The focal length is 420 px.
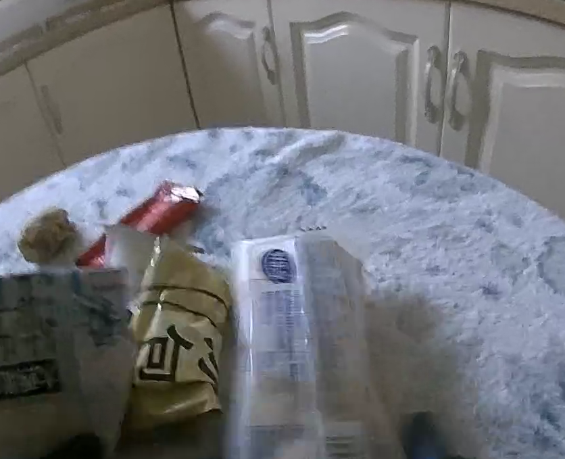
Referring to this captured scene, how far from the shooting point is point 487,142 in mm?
613

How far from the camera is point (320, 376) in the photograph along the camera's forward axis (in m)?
0.10

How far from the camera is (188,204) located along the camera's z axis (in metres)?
0.22

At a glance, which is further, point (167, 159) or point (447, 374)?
point (167, 159)

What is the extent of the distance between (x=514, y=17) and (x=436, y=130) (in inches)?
9.99

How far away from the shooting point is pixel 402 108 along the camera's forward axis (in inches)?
27.84

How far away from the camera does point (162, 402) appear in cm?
11.6

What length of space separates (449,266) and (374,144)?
0.11 m

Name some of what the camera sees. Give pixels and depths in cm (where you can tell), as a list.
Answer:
- yellow packet (178, 346): 12.3 cm
- red wrapper (157, 210): 21.5 cm
- clear plastic wrapper (300, 360)
- grey printed bag (13, 346): 9.8 cm
- brownish crumpled ball (48, 236): 20.7 cm

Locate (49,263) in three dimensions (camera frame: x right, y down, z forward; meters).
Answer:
(-0.132, 0.013, 0.210)

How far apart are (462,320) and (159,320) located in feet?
0.35

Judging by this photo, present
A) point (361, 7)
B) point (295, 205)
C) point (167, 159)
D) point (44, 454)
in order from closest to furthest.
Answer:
1. point (44, 454)
2. point (295, 205)
3. point (167, 159)
4. point (361, 7)

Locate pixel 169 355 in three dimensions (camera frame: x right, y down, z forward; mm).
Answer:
(-35, 37, 120)

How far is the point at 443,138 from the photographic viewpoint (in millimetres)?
676

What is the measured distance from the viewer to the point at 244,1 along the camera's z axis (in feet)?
2.72

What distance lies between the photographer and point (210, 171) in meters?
0.25

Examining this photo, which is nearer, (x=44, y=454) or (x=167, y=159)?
(x=44, y=454)

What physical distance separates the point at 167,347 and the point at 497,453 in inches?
4.22
